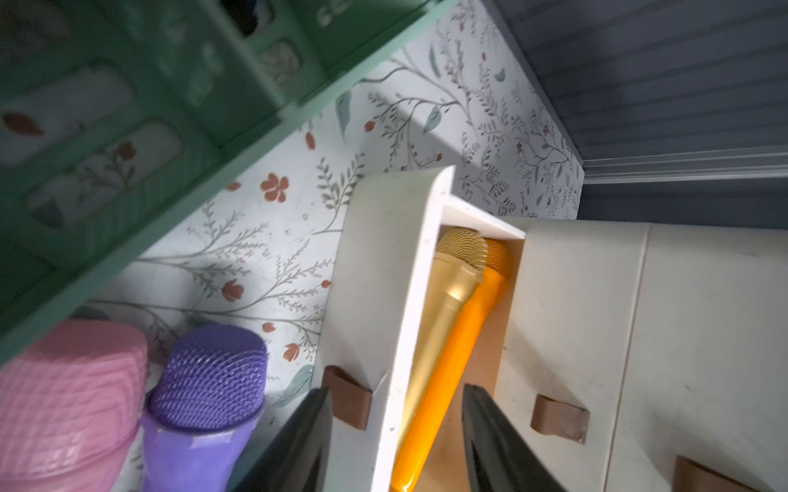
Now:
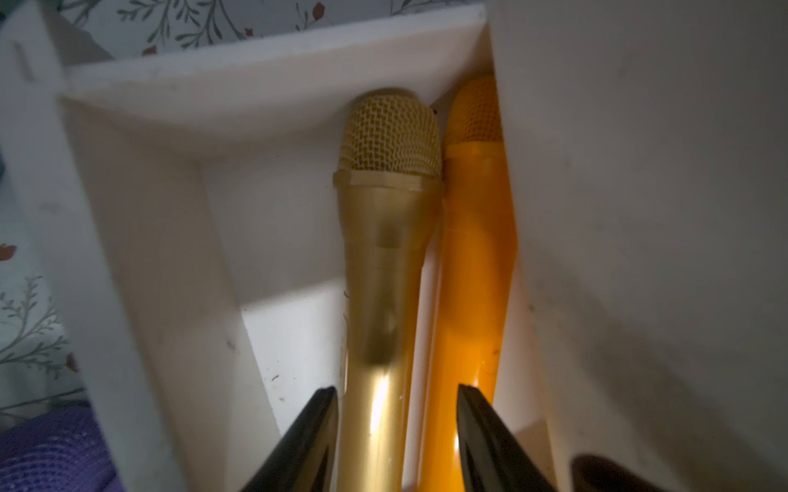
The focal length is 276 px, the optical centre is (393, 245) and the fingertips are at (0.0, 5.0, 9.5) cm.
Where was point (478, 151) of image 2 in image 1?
[491, 273]
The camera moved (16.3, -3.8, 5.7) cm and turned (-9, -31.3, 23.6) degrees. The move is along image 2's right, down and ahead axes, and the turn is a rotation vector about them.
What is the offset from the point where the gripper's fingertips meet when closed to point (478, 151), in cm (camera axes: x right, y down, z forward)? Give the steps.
Same point in image 1: (491, 273)
Lens distortion: small
With the camera's turn undone = (491, 273) rotated by (9, 31.3, -23.6) degrees = (724, 128)
Parallax in x = 724 - 478 = 246 px
Pixels from centre = 724 - 393 = 331 px
Depth = (focal length × move right - pixels from centre × move ahead) / parallax = (276 × 16.3 - 331 × 5.7) / 246 = (4498.8 - 1886.7) / 246 = 2612.1 / 246 = 10.6 cm
Right of the camera ≈ 3.3 cm
Down from the camera ≈ -3.4 cm
From the fingertips = (right, down, depth) - fingertips = (3.3, -3.4, 10.6) - (0.0, 5.0, 9.5) = (3.3, -8.4, 1.1) cm
If I closed now, would that point be between the fingertips? no
